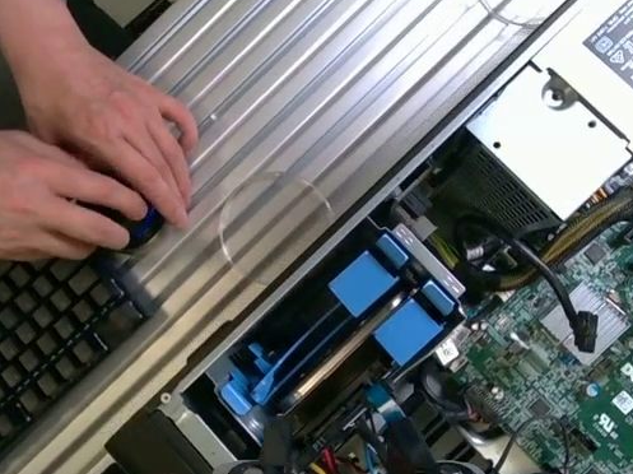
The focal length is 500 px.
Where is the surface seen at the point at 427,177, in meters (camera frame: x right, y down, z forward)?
(0.058, -0.031, 0.265)

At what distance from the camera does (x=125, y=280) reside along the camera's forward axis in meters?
0.419

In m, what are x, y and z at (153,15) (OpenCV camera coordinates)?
(-0.424, -0.575, 1.293)

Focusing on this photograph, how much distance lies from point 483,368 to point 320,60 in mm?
278

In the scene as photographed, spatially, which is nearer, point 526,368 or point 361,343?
point 361,343

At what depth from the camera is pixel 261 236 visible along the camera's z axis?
0.414 meters

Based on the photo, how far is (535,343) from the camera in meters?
0.367

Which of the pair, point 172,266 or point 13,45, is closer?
point 13,45

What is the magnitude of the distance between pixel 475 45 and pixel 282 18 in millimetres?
163

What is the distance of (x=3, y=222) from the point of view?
31.3cm

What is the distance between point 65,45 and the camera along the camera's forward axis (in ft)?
1.095

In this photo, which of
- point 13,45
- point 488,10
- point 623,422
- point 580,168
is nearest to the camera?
point 580,168

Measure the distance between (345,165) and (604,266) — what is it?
208 millimetres

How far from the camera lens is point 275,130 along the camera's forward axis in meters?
0.421

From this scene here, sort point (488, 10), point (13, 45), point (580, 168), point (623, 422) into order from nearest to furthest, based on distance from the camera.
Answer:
1. point (580, 168)
2. point (13, 45)
3. point (623, 422)
4. point (488, 10)

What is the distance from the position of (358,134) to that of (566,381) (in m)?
0.244

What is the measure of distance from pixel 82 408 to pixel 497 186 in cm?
37.1

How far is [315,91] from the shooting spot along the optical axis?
0.421m

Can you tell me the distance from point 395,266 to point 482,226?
0.091 m

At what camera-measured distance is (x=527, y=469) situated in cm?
36.6

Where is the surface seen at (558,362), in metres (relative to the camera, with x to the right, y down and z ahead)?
(0.175, 0.091, 0.364)

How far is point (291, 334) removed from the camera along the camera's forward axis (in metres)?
0.287

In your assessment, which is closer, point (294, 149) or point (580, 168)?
point (580, 168)
